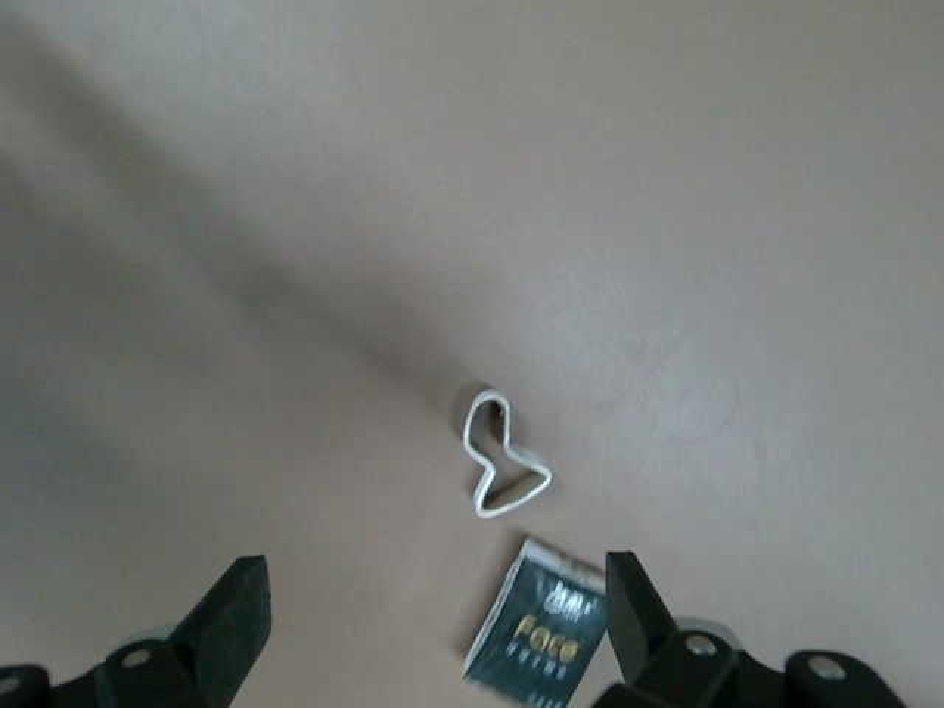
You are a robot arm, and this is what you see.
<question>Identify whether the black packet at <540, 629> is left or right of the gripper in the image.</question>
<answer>right</answer>
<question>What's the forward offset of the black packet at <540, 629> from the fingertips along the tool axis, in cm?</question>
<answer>10.0</answer>
